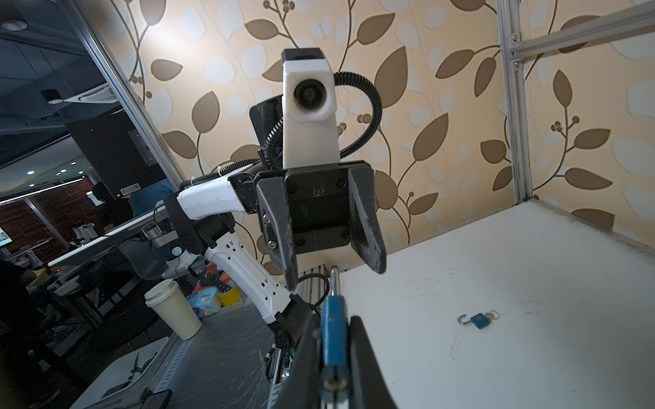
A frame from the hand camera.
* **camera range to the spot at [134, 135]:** 0.74 meters
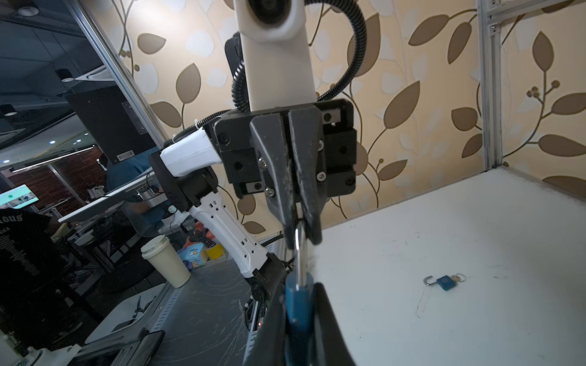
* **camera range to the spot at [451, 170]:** 0.75 meters
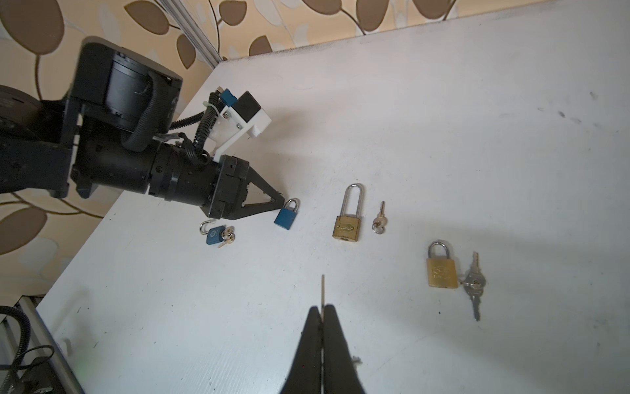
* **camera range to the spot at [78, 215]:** 0.53 meters
